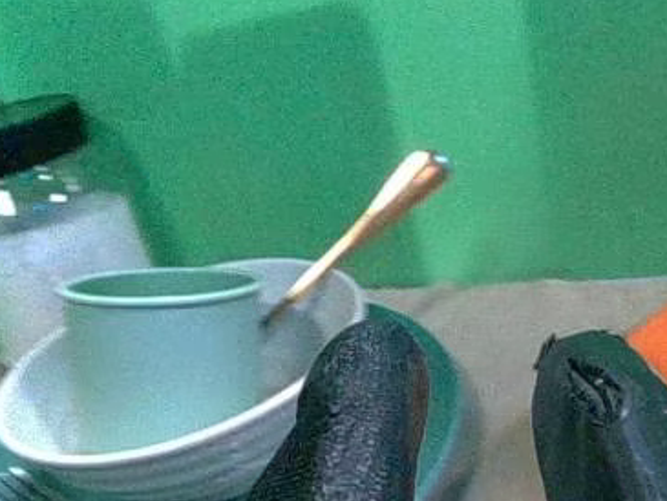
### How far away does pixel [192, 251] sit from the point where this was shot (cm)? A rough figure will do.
49 centimeters

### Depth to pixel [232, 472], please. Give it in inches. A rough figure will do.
11 inches

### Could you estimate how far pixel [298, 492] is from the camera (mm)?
65 millimeters

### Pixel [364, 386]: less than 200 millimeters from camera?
yep

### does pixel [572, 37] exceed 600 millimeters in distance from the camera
nope

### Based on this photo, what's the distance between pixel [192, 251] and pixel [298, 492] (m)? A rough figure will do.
0.44 meters

